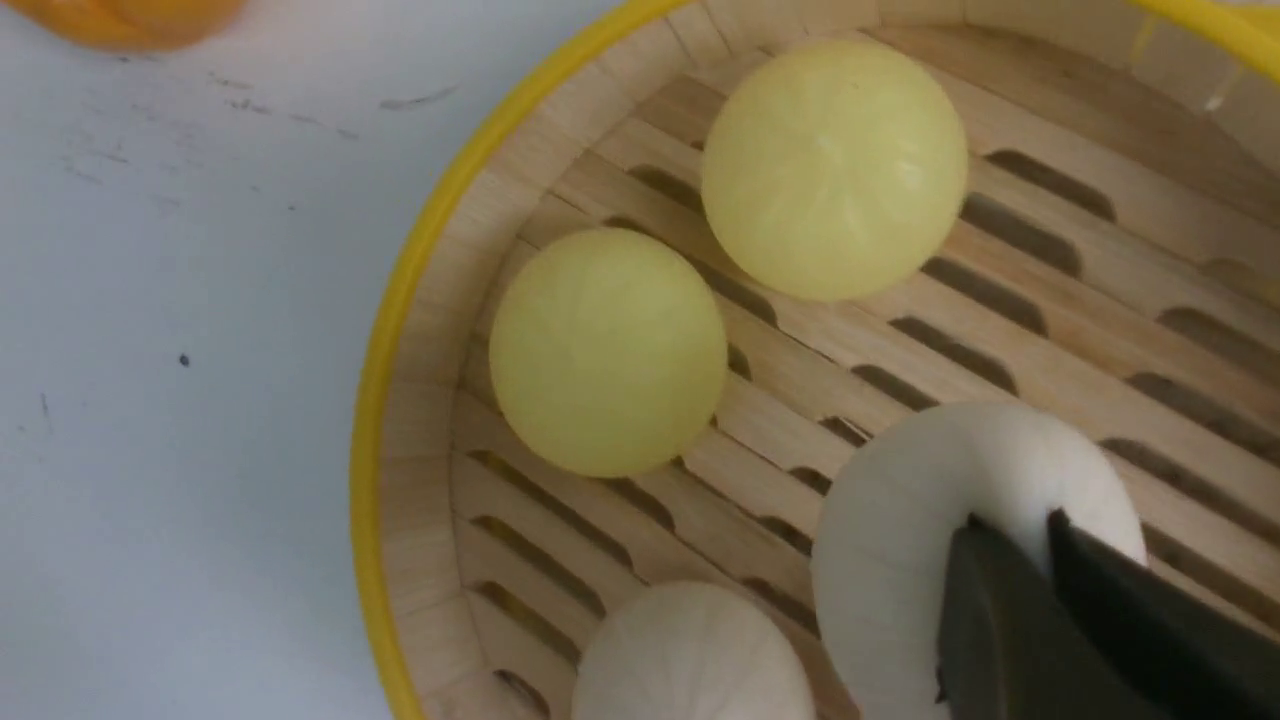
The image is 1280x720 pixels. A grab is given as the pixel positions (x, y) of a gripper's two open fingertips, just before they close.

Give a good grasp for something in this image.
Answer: [[614, 213], [634, 513]]

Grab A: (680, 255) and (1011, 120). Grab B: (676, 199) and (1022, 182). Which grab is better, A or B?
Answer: B

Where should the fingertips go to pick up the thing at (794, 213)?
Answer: [[808, 10], [862, 380]]

